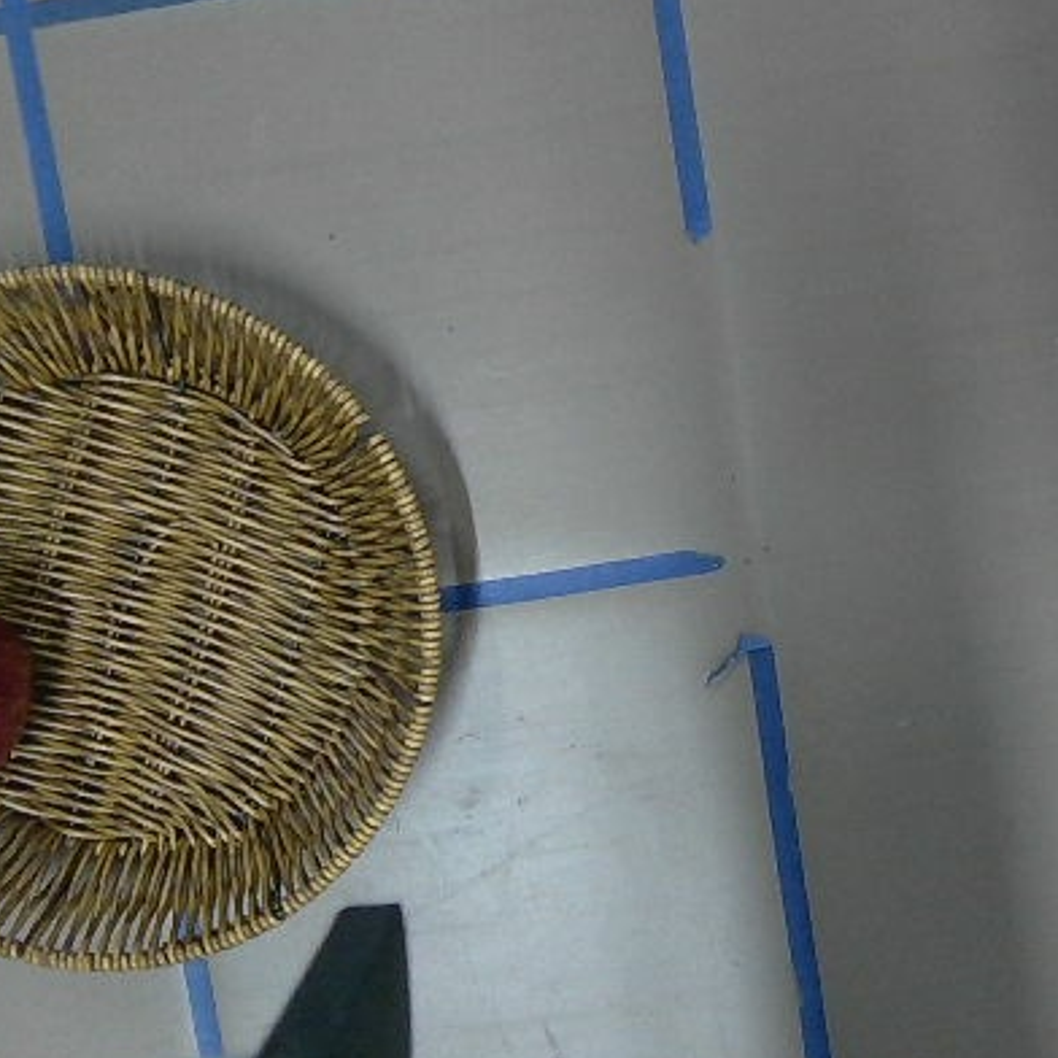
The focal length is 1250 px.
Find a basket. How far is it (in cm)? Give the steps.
Location: (93, 449)
Edges: (90, 269), (141, 966)
Apparent size = sqrt((141 - 90)**2 + (966 - 269)**2) = 699 px
Real size ~ 25.1 cm
Distance from the camera = focal length * real size / apparent size = 1250 * 25.1 / 699 = 44.9 cm
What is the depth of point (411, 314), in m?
0.47
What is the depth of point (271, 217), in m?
0.46
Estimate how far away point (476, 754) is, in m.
0.48
